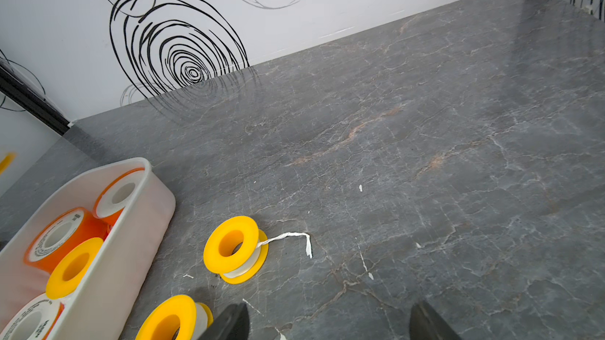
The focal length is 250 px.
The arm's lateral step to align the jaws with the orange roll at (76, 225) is twenty-nine centimetres to the left.
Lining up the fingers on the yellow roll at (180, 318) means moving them thirteen centimetres to the left and eleven centimetres down.
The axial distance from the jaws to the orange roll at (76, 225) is sixteen centimetres.
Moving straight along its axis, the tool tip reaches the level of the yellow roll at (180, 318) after seven centimetres.
